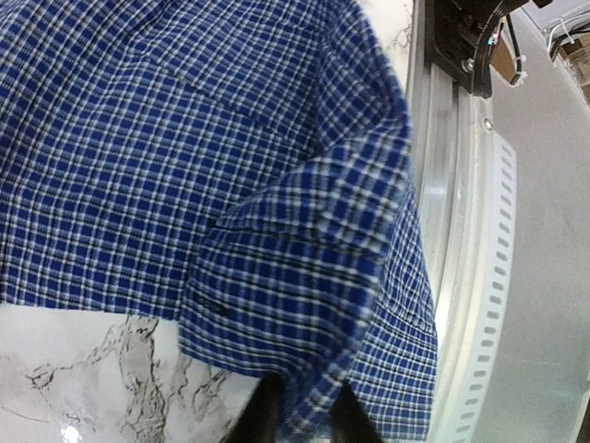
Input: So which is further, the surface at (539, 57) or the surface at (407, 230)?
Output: the surface at (539, 57)
